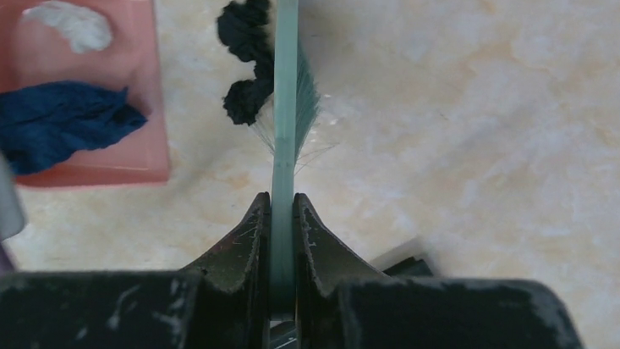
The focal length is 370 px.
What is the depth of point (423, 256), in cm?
32.0
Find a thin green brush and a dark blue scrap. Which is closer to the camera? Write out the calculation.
Thin green brush: pixel (288, 127), depth ≈ 16.2 cm
Dark blue scrap: pixel (44, 121), depth ≈ 25.9 cm
Compare the depths: 16.2 < 25.9
Closer: thin green brush
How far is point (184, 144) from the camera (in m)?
0.287
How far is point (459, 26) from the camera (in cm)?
25.0
